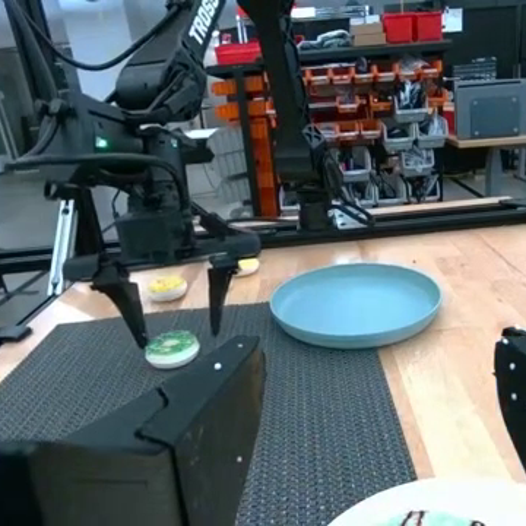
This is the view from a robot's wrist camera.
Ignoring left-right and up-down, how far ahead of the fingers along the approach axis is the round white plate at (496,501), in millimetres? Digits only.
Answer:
96
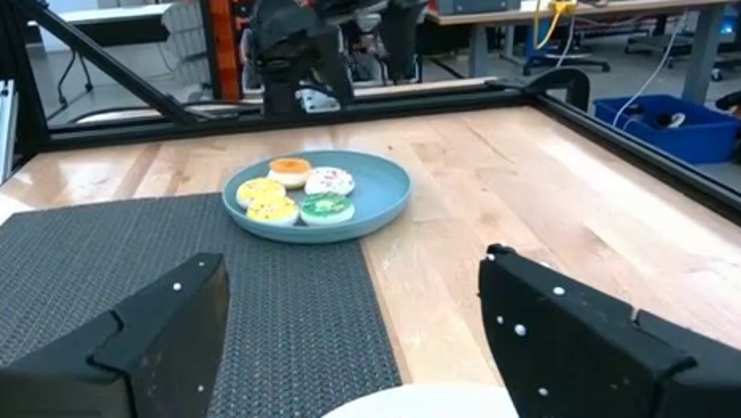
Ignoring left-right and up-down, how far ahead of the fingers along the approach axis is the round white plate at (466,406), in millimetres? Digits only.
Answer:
98
